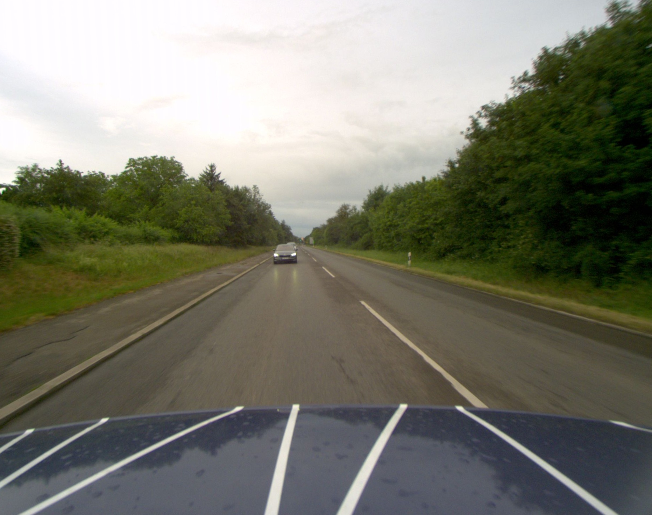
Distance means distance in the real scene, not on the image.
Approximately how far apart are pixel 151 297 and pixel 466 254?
16861 mm

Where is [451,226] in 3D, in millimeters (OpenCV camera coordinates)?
(7719, -1995, 20779)

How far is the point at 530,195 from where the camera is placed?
40.5ft

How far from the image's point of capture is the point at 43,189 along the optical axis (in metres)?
23.5

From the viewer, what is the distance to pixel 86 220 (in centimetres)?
1669

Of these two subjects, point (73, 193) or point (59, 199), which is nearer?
point (73, 193)

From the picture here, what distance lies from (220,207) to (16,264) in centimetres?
2712

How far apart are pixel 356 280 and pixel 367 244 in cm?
3504

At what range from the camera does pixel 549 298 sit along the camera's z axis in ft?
37.2

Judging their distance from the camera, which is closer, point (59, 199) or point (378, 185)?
point (59, 199)

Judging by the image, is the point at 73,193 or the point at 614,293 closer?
the point at 614,293

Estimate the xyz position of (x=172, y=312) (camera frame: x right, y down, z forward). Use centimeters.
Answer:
(-370, 132, 734)

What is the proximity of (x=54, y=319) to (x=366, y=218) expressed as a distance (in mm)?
48098

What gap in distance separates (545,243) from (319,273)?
9827 mm

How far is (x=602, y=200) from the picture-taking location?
10466 millimetres

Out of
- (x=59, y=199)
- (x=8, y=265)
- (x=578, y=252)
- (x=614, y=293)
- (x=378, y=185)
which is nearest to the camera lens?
(x=8, y=265)

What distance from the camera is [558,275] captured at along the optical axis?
1285 cm

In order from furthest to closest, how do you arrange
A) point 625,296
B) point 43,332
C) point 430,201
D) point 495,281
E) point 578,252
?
point 430,201 → point 495,281 → point 578,252 → point 625,296 → point 43,332

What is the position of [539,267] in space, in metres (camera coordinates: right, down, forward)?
(8.20, 0.36, 13.29)

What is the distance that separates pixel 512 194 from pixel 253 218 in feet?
135

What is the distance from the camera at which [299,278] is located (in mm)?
14613

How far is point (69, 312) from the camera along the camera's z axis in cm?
658

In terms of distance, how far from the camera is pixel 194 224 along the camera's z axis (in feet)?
95.1
